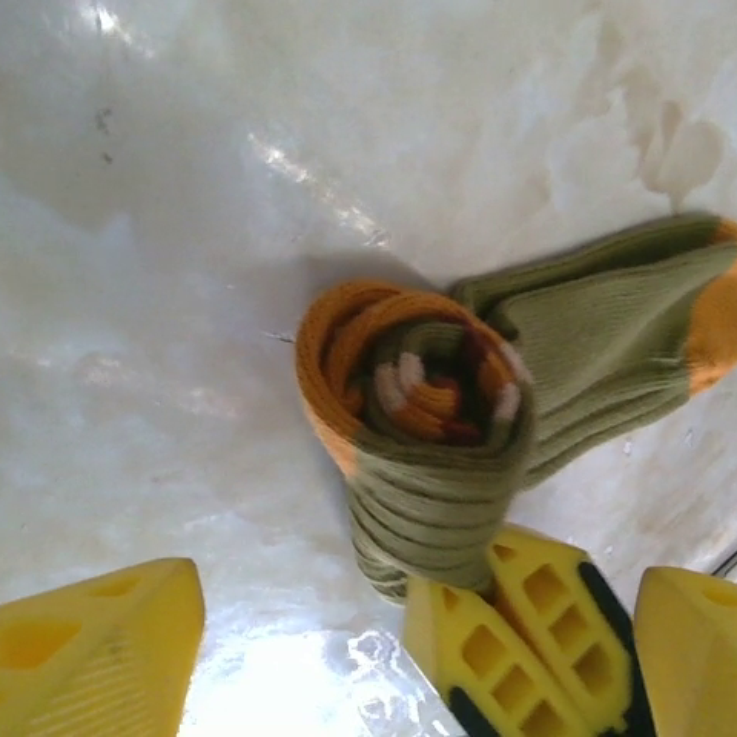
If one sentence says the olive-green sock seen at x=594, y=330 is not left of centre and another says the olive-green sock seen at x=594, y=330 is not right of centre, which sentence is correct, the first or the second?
the first
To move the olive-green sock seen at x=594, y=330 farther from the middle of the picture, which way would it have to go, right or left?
right
